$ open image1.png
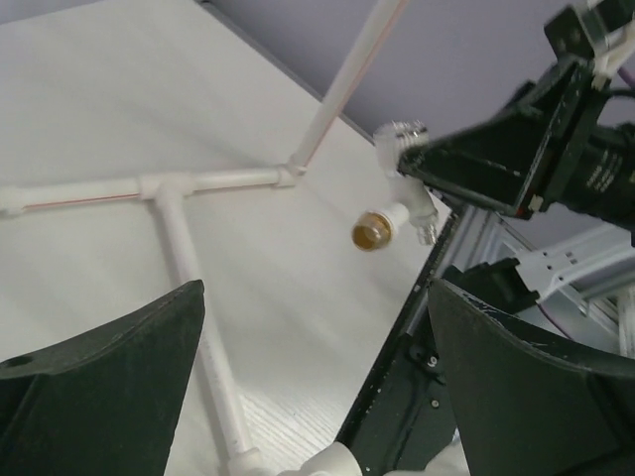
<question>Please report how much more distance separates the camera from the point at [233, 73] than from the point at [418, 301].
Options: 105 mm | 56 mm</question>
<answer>105 mm</answer>
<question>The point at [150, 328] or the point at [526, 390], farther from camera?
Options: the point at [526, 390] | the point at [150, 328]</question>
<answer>the point at [150, 328]</answer>
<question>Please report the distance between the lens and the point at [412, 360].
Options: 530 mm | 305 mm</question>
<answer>530 mm</answer>
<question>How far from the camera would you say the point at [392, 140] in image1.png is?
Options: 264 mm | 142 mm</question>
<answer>264 mm</answer>
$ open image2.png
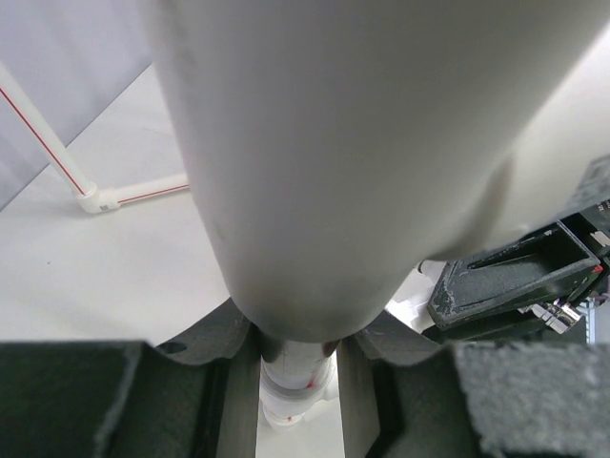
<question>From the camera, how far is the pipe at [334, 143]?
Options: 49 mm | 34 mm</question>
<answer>49 mm</answer>
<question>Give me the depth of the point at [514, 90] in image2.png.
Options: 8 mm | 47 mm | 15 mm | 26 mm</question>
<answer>47 mm</answer>
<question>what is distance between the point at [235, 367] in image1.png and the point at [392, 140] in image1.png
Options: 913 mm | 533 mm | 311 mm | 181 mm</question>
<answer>311 mm</answer>
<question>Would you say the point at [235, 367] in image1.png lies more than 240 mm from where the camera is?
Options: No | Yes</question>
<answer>Yes</answer>
